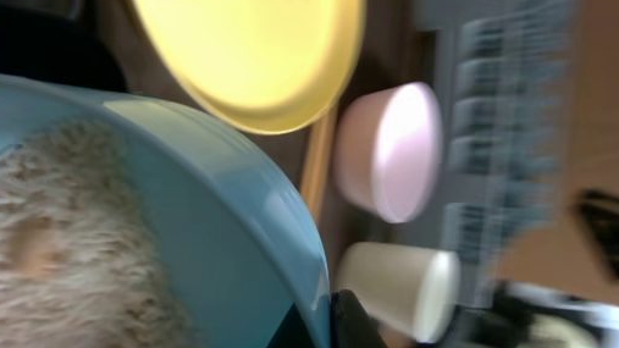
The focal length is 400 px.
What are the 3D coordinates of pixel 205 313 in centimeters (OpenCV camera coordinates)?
(-3.0, 4.0, 11.6)

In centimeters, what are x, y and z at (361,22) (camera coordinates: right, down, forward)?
(4.5, -13.1, 33.9)

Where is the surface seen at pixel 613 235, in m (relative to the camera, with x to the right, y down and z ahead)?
(0.273, 0.055, 0.345)

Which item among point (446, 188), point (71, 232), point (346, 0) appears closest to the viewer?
point (71, 232)

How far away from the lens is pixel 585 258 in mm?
882

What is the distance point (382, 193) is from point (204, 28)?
226 millimetres

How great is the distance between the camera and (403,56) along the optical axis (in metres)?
0.401

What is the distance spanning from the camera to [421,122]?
37.2 centimetres

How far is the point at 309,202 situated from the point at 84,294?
0.708ft

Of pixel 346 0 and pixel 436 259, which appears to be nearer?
pixel 346 0

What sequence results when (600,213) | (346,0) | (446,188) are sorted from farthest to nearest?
(446,188)
(600,213)
(346,0)

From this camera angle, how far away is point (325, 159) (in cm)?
32.3

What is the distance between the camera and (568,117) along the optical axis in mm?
856

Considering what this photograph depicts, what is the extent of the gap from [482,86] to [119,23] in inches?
13.23

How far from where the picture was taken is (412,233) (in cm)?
44.9

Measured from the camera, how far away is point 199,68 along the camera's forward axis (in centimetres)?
21.6

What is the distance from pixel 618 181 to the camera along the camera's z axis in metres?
0.813

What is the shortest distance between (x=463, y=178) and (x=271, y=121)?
245 millimetres

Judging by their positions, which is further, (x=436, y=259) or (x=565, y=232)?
(x=565, y=232)

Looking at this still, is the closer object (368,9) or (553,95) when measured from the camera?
(368,9)

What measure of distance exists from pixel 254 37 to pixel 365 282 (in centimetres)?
22.0

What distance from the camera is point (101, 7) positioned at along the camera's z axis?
6.94 inches

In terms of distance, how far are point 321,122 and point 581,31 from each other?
81.2 cm
